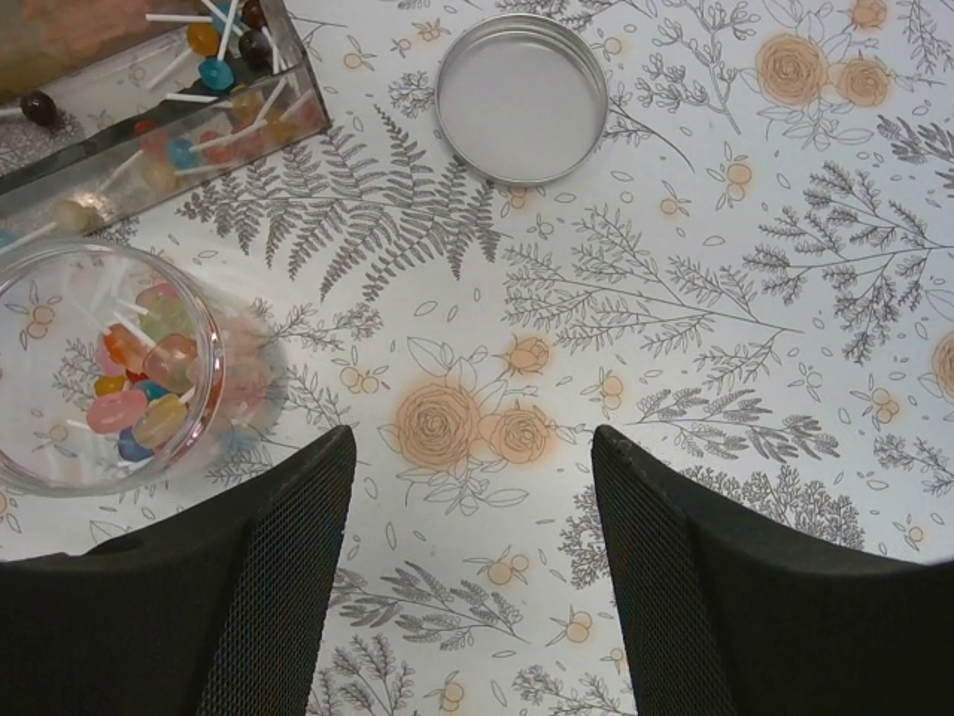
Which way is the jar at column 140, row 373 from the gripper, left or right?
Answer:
I'm going with left.
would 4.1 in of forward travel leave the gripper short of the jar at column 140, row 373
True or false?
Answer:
False
